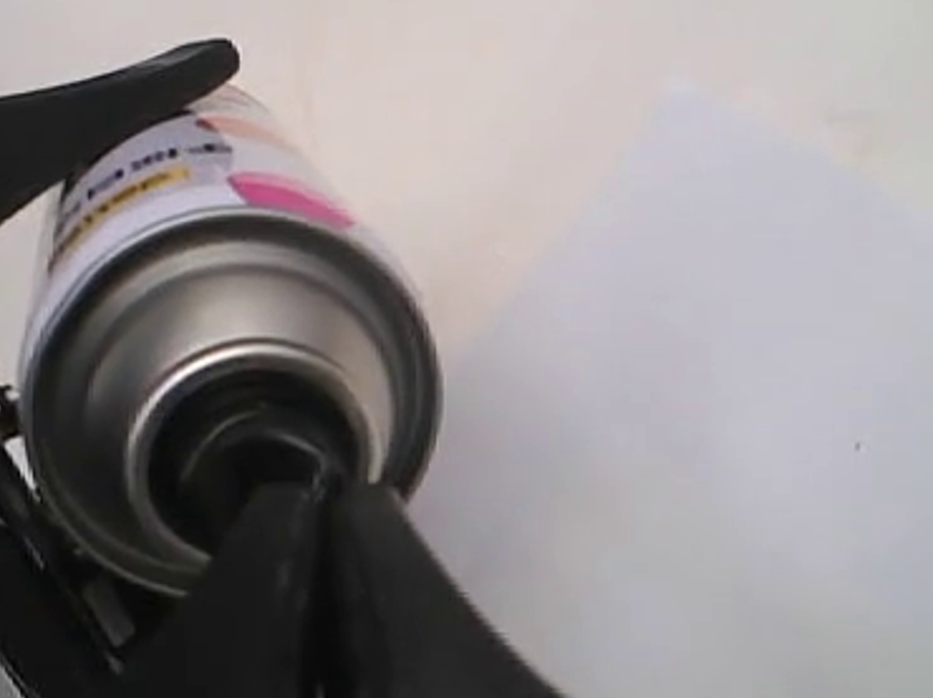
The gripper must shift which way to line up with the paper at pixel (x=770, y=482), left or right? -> right
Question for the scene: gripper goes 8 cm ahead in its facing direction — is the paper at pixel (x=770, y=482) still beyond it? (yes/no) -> yes
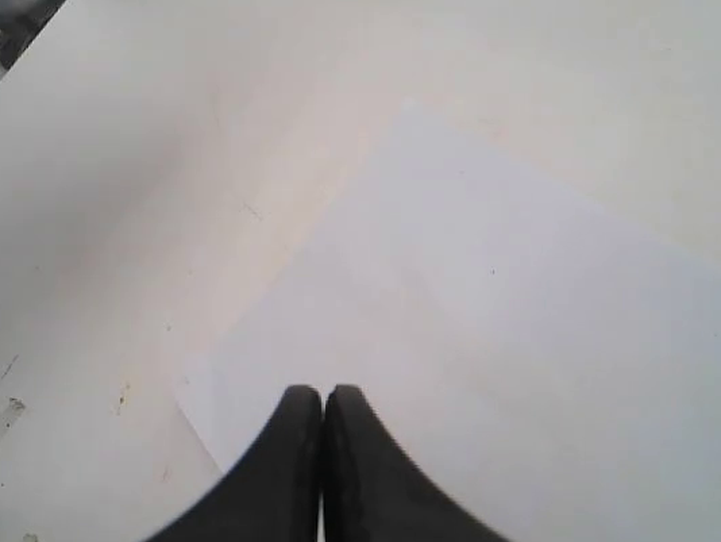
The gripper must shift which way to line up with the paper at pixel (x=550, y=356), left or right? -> right
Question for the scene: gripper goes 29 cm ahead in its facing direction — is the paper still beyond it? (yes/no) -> no
